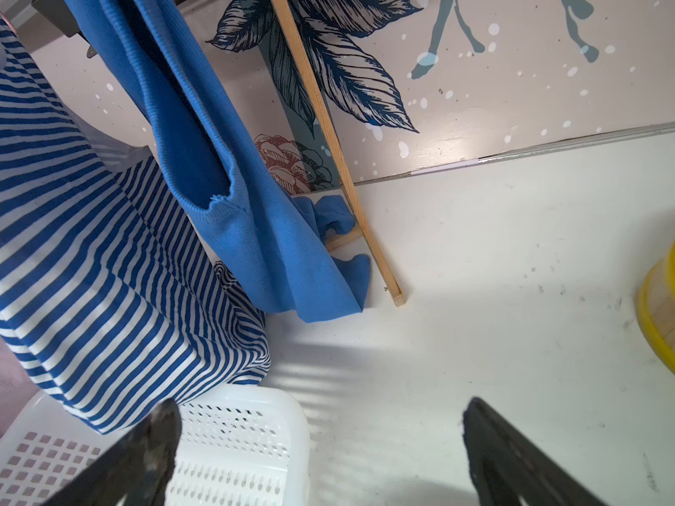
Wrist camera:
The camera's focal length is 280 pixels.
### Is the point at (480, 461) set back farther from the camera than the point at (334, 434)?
no

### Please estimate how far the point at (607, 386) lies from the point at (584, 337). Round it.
0.04 metres

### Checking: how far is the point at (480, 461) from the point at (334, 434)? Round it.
0.23 metres

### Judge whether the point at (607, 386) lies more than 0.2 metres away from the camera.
yes

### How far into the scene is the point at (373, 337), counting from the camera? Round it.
0.34 metres

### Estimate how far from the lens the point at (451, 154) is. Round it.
0.51 metres

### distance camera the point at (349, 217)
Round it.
0.44 metres

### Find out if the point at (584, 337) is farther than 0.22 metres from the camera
yes

